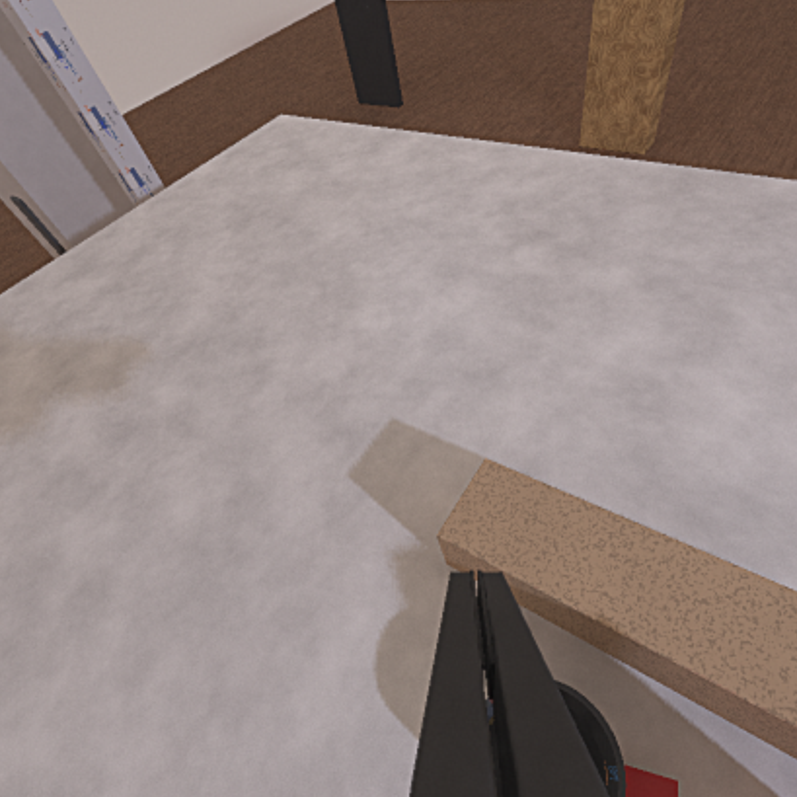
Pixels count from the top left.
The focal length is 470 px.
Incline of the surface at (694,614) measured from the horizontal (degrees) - 0 deg
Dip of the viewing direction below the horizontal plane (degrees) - 48 deg
